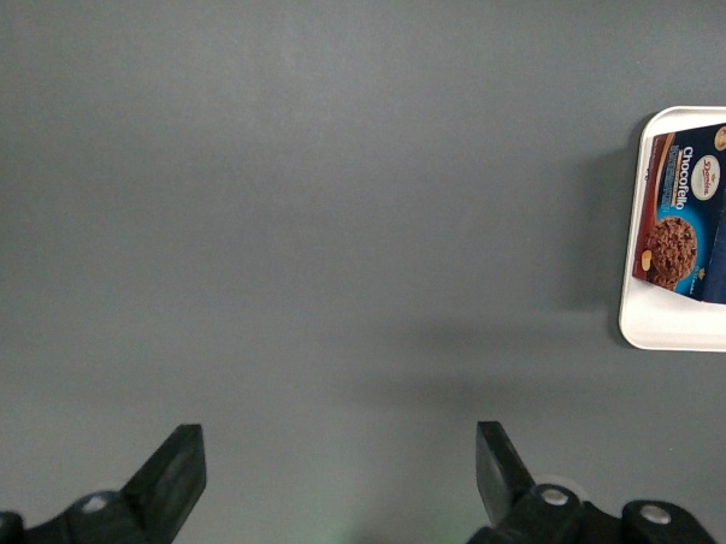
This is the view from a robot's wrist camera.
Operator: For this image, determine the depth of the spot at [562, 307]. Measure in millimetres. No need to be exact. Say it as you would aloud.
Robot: four hundred sixty-five millimetres
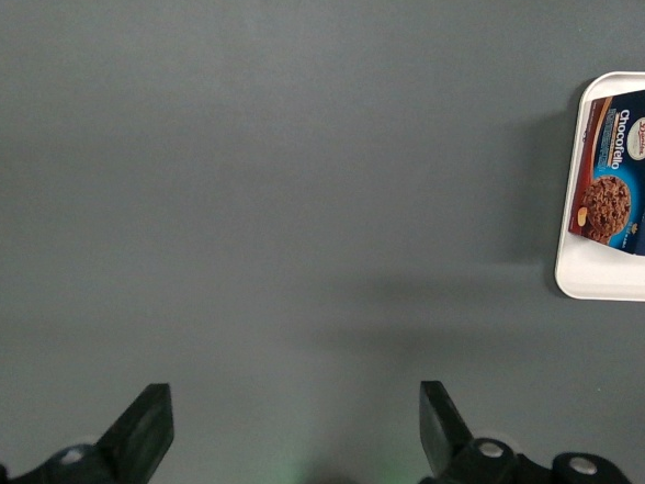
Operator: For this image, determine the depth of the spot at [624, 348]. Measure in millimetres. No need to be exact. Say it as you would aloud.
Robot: five hundred seventy-one millimetres
